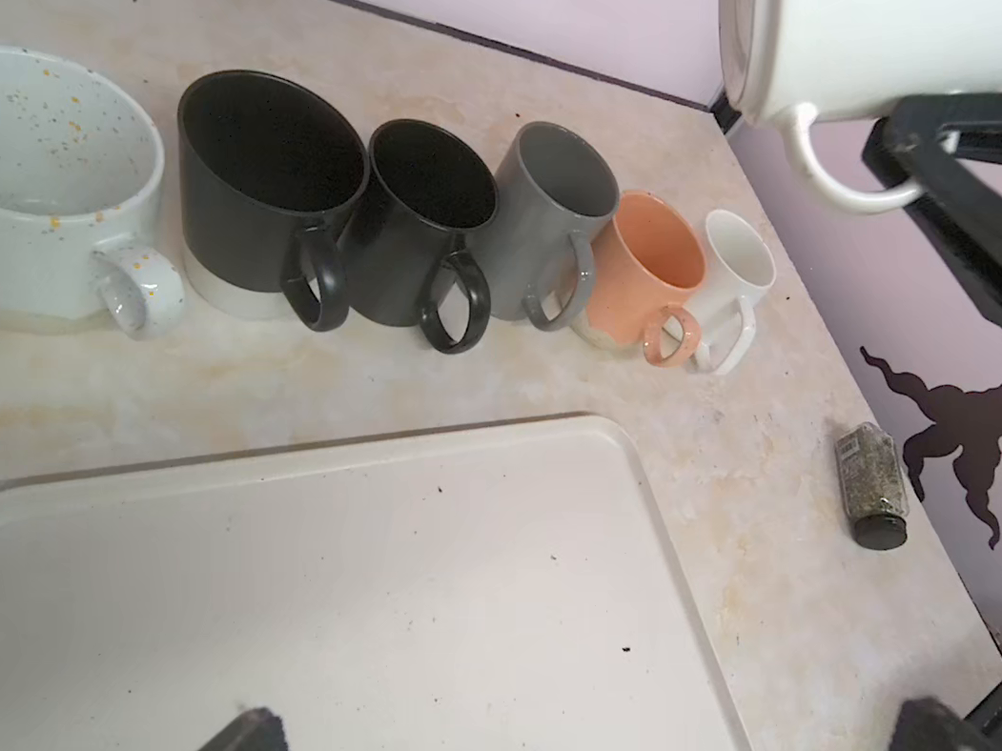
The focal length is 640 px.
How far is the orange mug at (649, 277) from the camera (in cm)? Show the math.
Real span ≈ 11.1 cm
Edges: (634, 344), (666, 203)
Apparent span = √((666 - 634)² + (344 - 203)²) = 145 px
Depth = focal length · real span / apparent span = 640 · 11.1 / 145 = 49.0 cm
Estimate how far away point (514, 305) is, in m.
0.469
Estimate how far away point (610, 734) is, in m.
0.376
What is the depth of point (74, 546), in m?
0.282
